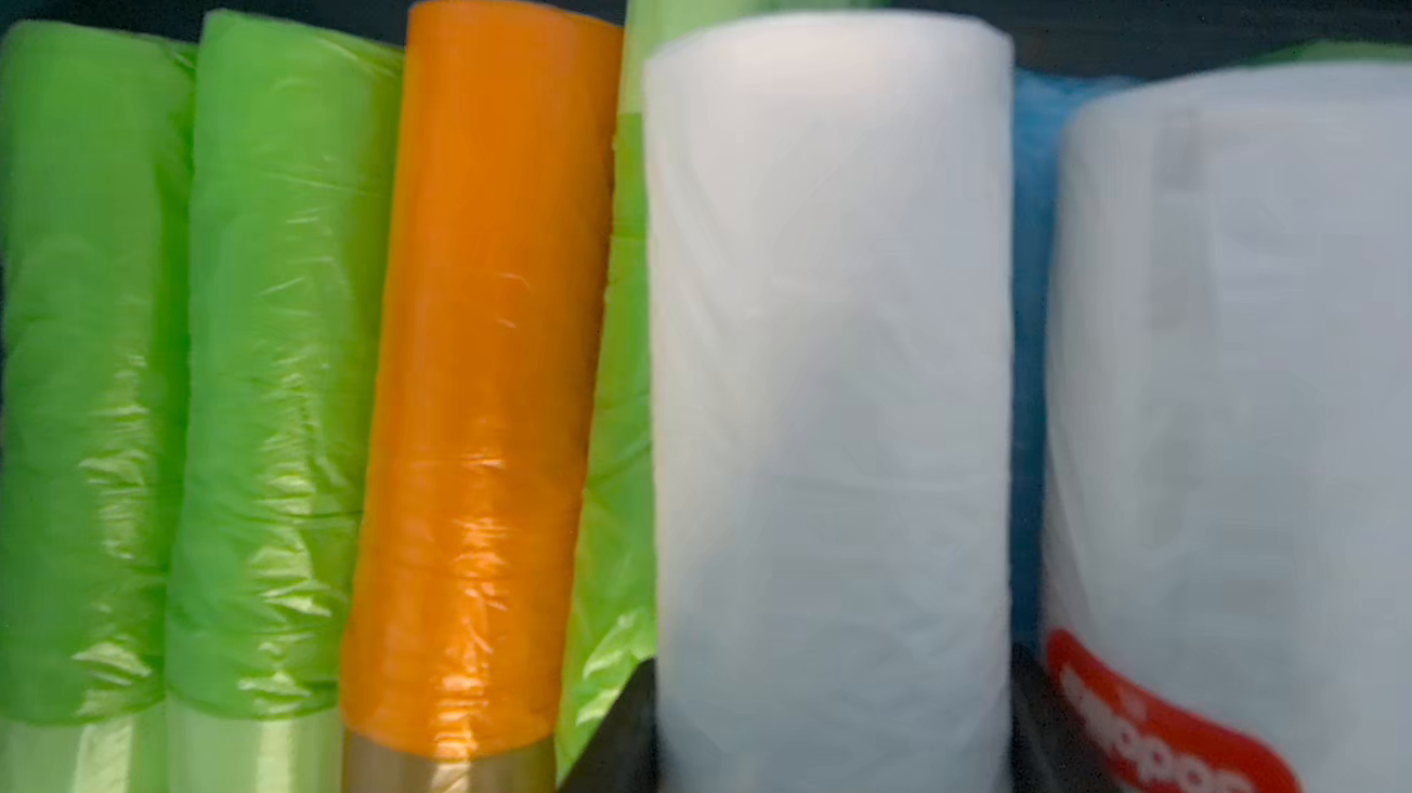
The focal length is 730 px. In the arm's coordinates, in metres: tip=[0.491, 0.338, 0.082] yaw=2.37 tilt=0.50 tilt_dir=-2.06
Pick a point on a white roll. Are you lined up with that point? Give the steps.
White roll: pixel (1286, 276)
Where the gripper would land: (851, 662)
Offset right in the picture ≈ 0.042 m
Offset up in the picture ≈ 0.053 m
Picture right, in the arm's axes = (cos(yaw), sin(yaw)) = (cos(2.37), sin(2.37)) = (-0.717, 0.697)
Picture up, in the arm's axes = (-sin(yaw), cos(yaw)) = (-0.697, -0.717)
Move = offset right × picture right + offset up × picture up = 0.042 × (-0.717, 0.697) + 0.053 × (-0.697, -0.717) = (-0.067, -0.009) m
New position = tip + move = (0.491, 0.338) + (-0.067, -0.009) = (0.424, 0.329) m
Length of the move = √((-0.067)² + (-0.009)²) = 0.068 m
Lined up (within 0.02 m)? 0.068 ≥ 0.02, so no
